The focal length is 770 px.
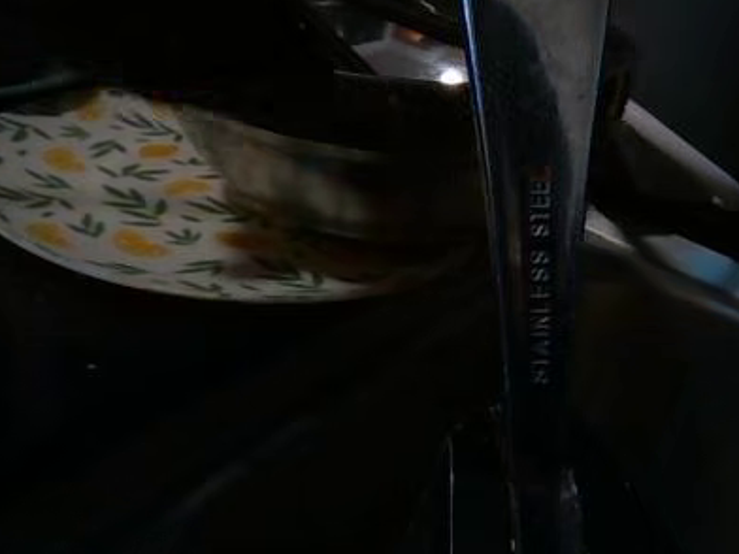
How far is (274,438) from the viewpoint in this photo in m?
0.23

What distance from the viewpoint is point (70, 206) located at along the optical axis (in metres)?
0.27

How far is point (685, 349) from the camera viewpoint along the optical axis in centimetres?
38.2

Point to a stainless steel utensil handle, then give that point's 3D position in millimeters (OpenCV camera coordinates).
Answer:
(534, 162), at (19, -13, 84)

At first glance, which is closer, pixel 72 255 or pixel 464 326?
pixel 72 255

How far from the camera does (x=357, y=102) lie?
0.21 m

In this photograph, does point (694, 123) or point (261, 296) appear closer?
point (261, 296)

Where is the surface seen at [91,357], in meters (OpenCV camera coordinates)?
(-0.075, 0.022, 0.212)

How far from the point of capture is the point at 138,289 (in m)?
0.22

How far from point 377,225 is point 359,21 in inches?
3.95

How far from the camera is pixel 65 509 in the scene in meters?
0.18

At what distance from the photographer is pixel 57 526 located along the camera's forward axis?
0.588 feet

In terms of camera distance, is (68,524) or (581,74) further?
(68,524)

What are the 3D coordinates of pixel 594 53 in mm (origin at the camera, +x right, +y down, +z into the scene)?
(26, -26, 86)

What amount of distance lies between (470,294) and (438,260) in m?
0.06

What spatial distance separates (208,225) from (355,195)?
0.212ft

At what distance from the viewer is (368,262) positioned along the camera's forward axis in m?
0.26

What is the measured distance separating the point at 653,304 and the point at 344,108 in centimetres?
23.9
